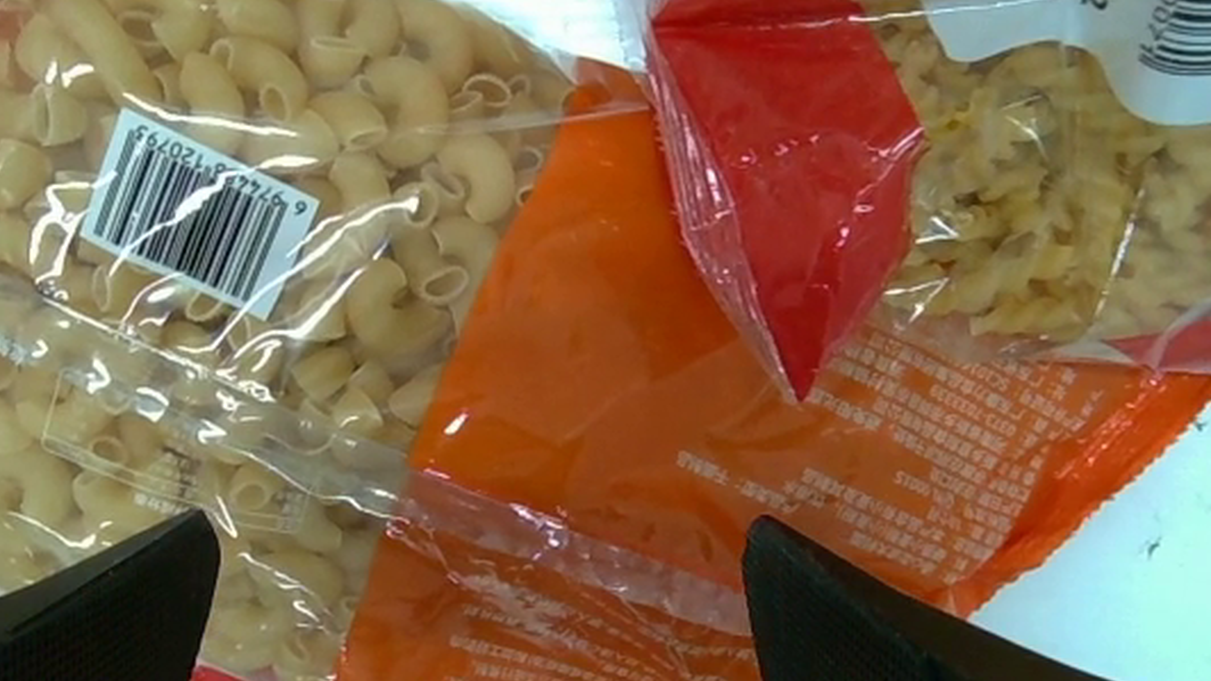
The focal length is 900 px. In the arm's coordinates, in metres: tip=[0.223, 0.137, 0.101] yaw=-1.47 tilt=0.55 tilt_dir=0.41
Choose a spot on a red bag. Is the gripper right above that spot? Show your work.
Red bag: at (800, 112)
Where the gripper would land: (512, 466)
Error right in the image ~ 0.048 m
Error up in the image ~ 0.067 m
Image right, in the arm's axes = (cos(yaw), sin(yaw)) = (cos(-1.47), sin(-1.47)) = (0.101, -0.995)
Image up, in the arm's axes = (-sin(yaw), cos(yaw)) = (0.995, 0.101)
Move = error right * image right + error up * image up = 0.048 * (0.101, -0.995) + 0.067 * (0.995, 0.101) = (0.072, -0.041) m
Goal = tip + move = (0.223, 0.137) + (0.072, -0.041) = (0.295, 0.096) m
Length of the move = sqrt(0.072**2 + (-0.041)**2) = 0.083 m
Lined up (within 0.02 m)? 0.083 >= 0.02, so no
